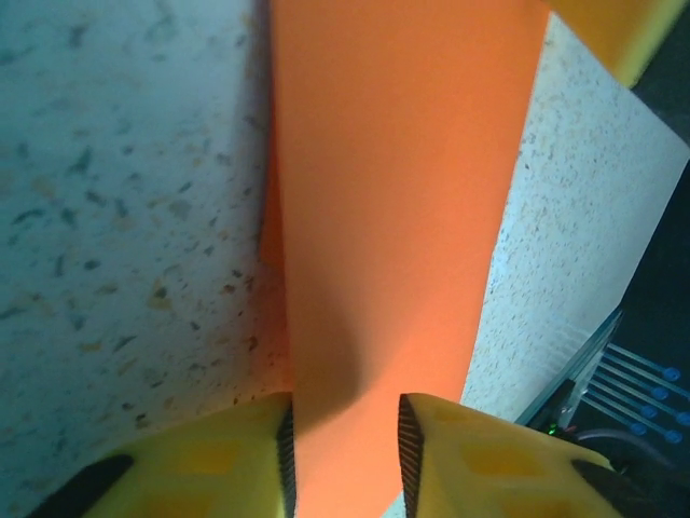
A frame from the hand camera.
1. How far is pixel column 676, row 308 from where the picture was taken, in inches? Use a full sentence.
The distance from the camera to pixel column 676, row 308 is 22.9 in.
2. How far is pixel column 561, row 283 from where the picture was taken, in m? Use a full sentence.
Pixel column 561, row 283 appears at a camera distance of 0.267 m.
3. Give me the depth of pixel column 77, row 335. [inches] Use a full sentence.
The range from the camera to pixel column 77, row 335 is 2.4 in.
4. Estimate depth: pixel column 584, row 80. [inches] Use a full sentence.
The camera is separated from pixel column 584, row 80 by 6.3 in.
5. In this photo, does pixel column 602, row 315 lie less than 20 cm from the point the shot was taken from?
No
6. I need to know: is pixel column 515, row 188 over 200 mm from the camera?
No
